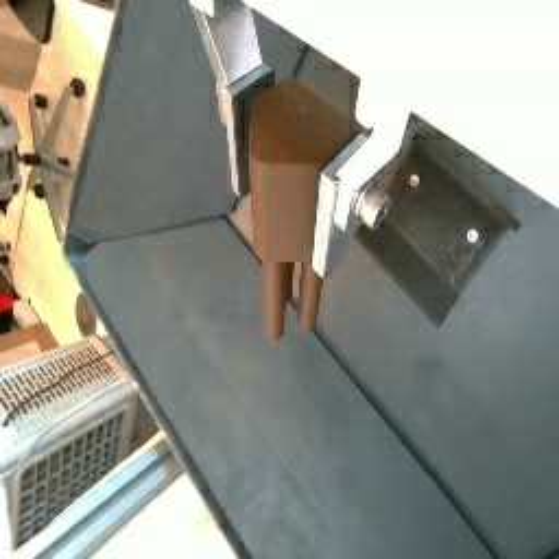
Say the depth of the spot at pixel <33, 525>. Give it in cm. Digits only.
122

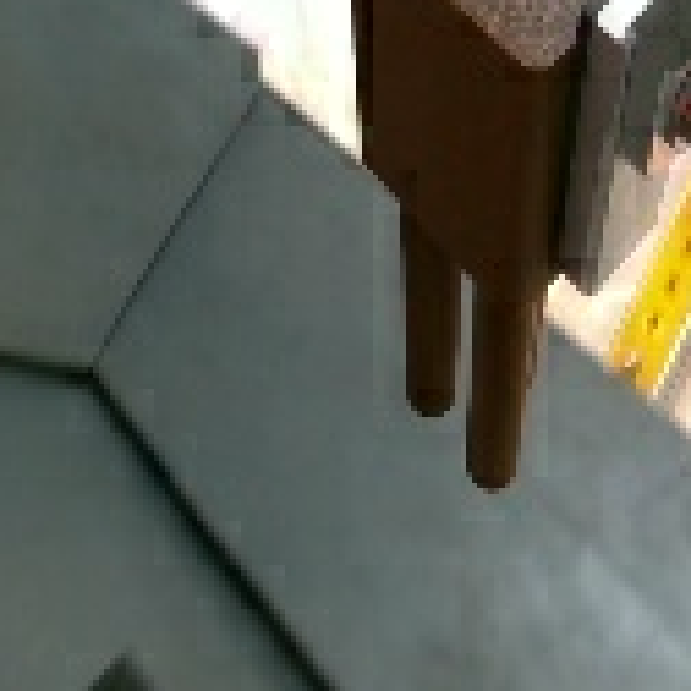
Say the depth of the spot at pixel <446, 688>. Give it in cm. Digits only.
36

